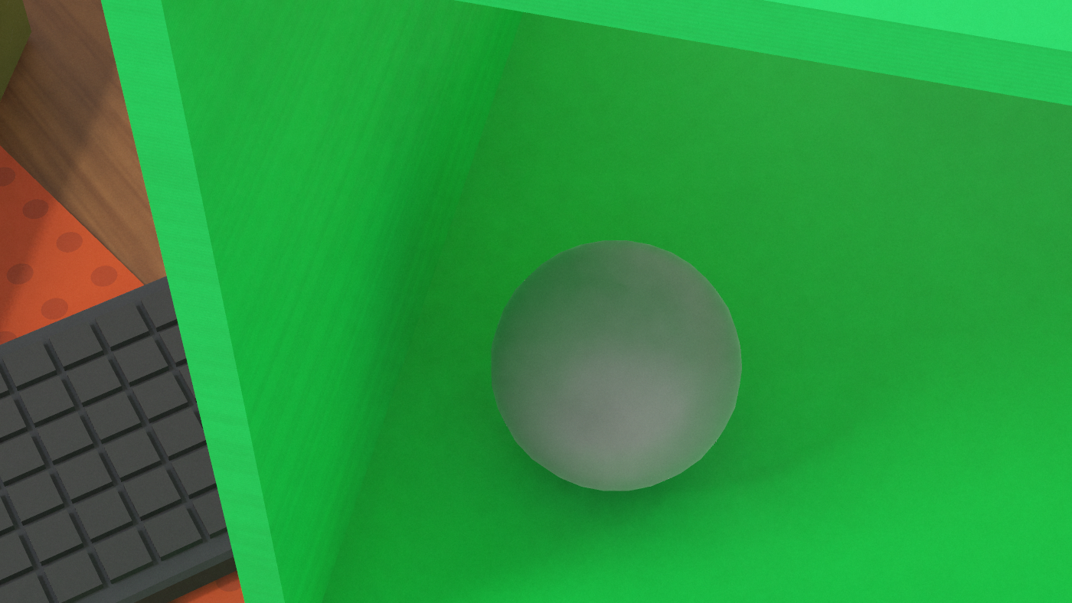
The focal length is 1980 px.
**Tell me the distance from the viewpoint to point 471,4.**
365 mm

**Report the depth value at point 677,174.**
393 mm

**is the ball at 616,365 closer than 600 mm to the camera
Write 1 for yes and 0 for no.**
1

